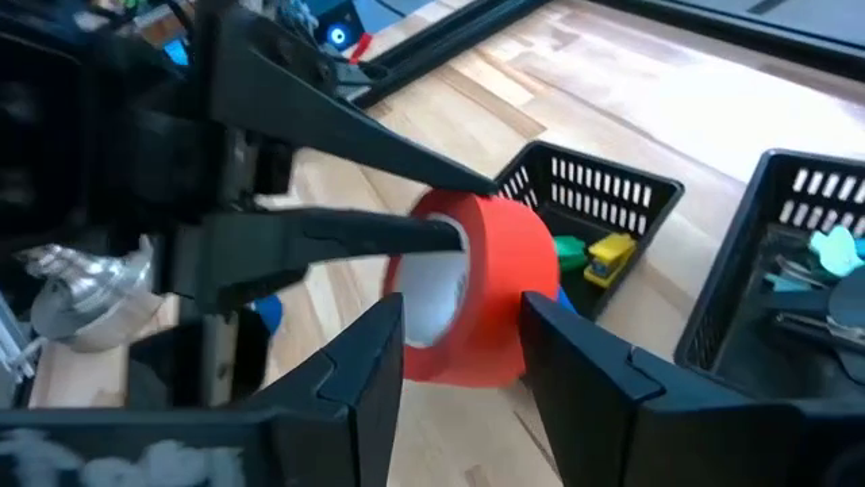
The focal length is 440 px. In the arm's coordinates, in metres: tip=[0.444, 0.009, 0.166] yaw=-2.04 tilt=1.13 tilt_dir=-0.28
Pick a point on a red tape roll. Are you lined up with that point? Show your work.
Red tape roll: at (449, 279)
Going straight down, the gripper lands at: (476, 322)
Error right in the picture: about -0.010 m
Error up in the picture: about 0.025 m
Picture right, in the arm's axes = (cos(yaw), sin(yaw)) = (cos(-2.04), sin(-2.04)) = (-0.452, -0.892)
Picture up, in the arm's axes = (-sin(yaw), cos(yaw)) = (0.892, -0.452)
Move = error right * picture right + error up * picture up = -0.010 * (-0.452, -0.892) + 0.025 * (0.892, -0.452) = (0.027, -0.002) m
Goal = tip + move = (0.444, 0.009) + (0.027, -0.002) = (0.471, 0.007) m
Length of the move = sqrt(0.027^2 + (-0.002)^2) = 0.027 m
Lined up (within 0.02 m)? 0.027 >= 0.02, so no
